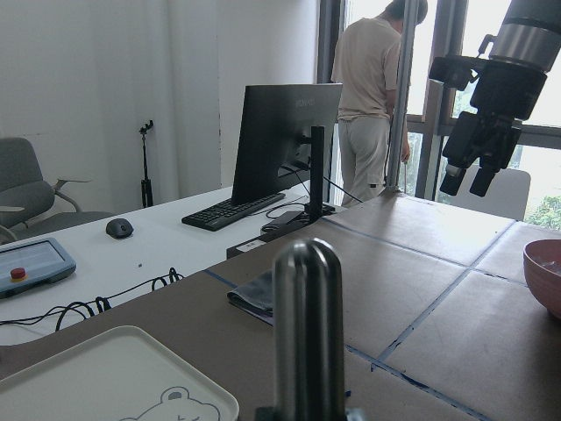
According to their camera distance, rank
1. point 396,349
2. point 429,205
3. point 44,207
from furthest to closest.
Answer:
1. point 44,207
2. point 429,205
3. point 396,349

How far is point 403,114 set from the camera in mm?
1284

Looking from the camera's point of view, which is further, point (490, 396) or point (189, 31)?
point (189, 31)

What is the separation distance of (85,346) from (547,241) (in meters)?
0.815

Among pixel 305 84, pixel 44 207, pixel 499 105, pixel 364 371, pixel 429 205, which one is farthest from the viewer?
pixel 44 207

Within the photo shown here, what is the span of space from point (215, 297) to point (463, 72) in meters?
0.531

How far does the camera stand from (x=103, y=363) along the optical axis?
0.565m

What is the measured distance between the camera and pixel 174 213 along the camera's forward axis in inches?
56.87

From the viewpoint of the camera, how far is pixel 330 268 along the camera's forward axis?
4.23 inches

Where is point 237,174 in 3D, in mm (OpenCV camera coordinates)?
(-114, -101, 1061)

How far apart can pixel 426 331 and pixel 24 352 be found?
23.86 inches

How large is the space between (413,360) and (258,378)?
22.5 cm

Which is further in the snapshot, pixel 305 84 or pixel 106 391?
pixel 305 84

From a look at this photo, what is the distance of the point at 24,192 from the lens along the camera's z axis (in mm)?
2088

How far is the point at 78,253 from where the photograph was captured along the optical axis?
44.25 inches

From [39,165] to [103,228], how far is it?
1309 mm

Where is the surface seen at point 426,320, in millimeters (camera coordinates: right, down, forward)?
(243, 180, 681)

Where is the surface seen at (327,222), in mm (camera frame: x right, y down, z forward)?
(127, 26, 1115)

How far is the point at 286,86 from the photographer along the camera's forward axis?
1092 mm

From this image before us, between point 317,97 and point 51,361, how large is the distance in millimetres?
979

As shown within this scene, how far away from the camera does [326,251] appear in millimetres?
111

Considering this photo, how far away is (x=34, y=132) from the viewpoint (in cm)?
223.2

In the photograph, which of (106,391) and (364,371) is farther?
(364,371)
